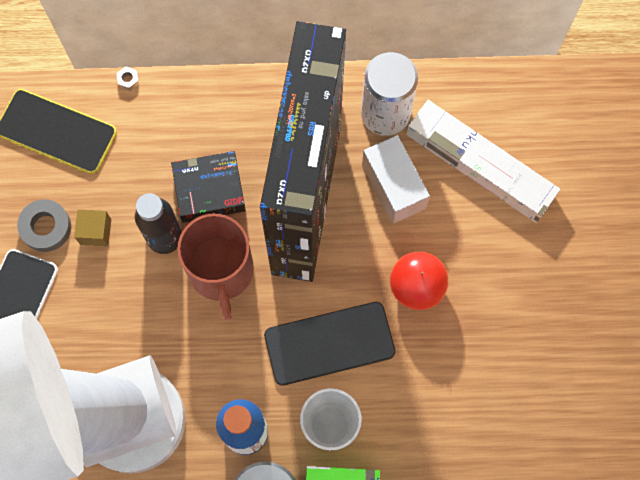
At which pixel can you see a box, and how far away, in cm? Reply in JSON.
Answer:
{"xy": [395, 179], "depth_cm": 136.2}

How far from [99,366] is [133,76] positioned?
38.7 cm

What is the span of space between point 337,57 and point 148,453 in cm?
51.9

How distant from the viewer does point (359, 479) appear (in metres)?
1.241

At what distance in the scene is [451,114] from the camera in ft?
4.741

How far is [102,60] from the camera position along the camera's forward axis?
210.9 centimetres

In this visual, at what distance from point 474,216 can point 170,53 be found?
90.1cm

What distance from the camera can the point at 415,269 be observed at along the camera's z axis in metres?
1.320

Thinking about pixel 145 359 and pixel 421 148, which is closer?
pixel 145 359

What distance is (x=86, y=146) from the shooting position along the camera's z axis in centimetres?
142.3

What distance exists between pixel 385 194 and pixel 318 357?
0.722ft

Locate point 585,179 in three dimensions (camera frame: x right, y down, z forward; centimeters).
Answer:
(34.7, -7.9, 142.1)

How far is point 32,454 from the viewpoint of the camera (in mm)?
565

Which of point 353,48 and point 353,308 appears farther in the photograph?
point 353,48

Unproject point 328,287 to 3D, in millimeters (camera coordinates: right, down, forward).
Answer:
(11, 60, 1381)

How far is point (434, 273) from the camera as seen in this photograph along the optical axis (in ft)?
4.332

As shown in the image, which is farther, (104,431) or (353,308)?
(353,308)

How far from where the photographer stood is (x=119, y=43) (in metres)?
2.041
